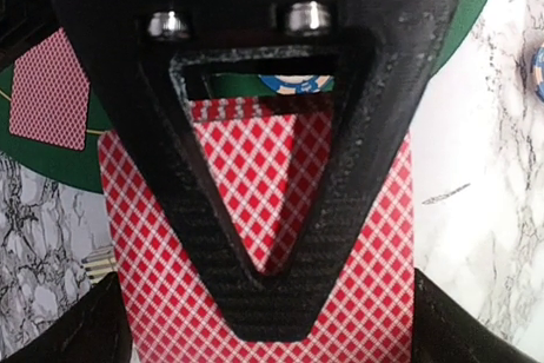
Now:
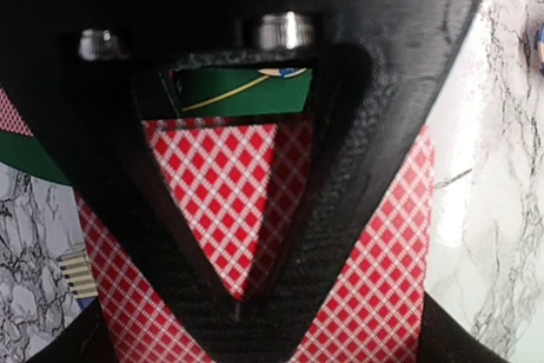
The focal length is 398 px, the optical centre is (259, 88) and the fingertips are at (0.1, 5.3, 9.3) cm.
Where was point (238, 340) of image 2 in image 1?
[261, 310]
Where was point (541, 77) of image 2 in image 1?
[536, 98]
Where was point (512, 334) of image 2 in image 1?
[509, 339]
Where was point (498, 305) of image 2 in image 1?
[495, 312]
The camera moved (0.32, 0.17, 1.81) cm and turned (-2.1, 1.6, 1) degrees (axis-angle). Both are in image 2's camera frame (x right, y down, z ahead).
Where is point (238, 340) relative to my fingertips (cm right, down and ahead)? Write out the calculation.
In image 1: (261, 310)
Lens distortion: too large to triangulate
Depth by eye ≈ 5.9 cm
Right of the camera ≈ -0.4 cm
Down from the camera ≈ 4.3 cm
Offset = (right, down, depth) - fingertips = (-0.4, 4.3, 5.9) - (0.1, 5.3, 9.3) = (-0.5, -1.0, -3.4) cm
If I closed now, would that point be between the fingertips? no
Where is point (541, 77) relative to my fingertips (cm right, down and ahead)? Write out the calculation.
In image 1: (536, 98)
Lens distortion: noticeable, but triangulation still works here
Corrected for the turn = (536, 98) rotated by (2.1, -1.6, -1) degrees = (520, 79)
Shift in x = 520 - 541 = -21 px
Pixels from centre = 520 - 259 = 261 px
Depth = (focal length · move right - pixels from centre · move ahead) / shift = (398 · 0.32 - 261 · 1.81) / (-21) = (127.36 - 472.41) / (-21) = -345.05 / (-21) = 16.4 cm
Right of the camera ≈ 14.0 cm
Down from the camera ≈ -0.6 cm
Offset = (right, down, depth) - fingertips = (14.0, -0.6, 16.4) - (0.1, 5.3, 9.3) = (13.9, -5.9, 7.1) cm
If I closed now, would that point be between the fingertips? no
